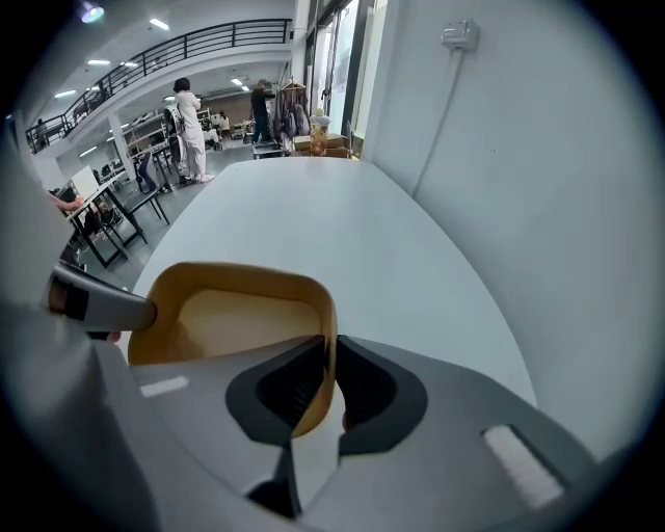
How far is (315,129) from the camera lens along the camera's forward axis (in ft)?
1.790

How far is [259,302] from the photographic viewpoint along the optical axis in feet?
0.446

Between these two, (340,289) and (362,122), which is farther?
(362,122)

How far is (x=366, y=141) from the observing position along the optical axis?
0.615m

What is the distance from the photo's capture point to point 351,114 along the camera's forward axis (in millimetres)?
1210

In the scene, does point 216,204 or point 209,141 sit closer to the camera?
point 216,204

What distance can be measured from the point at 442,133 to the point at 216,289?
1.948ft

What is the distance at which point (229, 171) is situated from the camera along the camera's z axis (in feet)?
1.480

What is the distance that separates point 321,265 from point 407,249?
158 millimetres

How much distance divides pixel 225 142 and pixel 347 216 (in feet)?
19.945

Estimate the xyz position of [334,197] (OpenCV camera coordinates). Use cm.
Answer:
(0.4, -14.6, 36.1)

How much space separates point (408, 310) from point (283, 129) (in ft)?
11.804

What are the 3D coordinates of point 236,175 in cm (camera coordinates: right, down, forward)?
(-31.6, -27.6, 43.2)

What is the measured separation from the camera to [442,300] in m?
0.199

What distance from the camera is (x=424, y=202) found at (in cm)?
43.8

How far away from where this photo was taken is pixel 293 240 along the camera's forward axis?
0.822 feet

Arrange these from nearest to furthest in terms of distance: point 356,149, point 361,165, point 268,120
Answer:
point 361,165
point 356,149
point 268,120

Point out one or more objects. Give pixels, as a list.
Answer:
- light wall (500,156)
